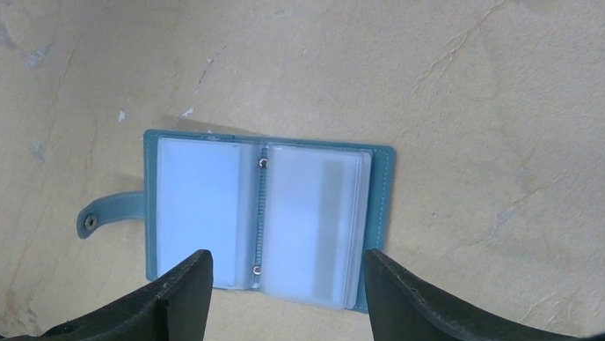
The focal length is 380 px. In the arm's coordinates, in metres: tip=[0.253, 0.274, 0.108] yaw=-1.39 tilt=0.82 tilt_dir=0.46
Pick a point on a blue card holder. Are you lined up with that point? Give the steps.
Blue card holder: at (274, 202)
Going straight down, the gripper lands at: (328, 228)
Offset right in the picture ≈ -0.033 m
Offset up in the picture ≈ 0.015 m
Picture right, in the arm's axes = (cos(yaw), sin(yaw)) = (cos(-1.39), sin(-1.39)) = (0.180, -0.984)
Picture up, in the arm's axes = (-sin(yaw), cos(yaw)) = (0.984, 0.180)
Move = offset right * picture right + offset up * picture up = -0.033 * (0.180, -0.984) + 0.015 * (0.984, 0.180) = (0.009, 0.035) m
New position = tip + move = (0.253, 0.274) + (0.009, 0.035) = (0.262, 0.309) m
Distance to move = sqrt(0.009^2 + 0.035^2) = 0.036 m
Lined up (within 0.02 m)? 0.036 >= 0.02, so no
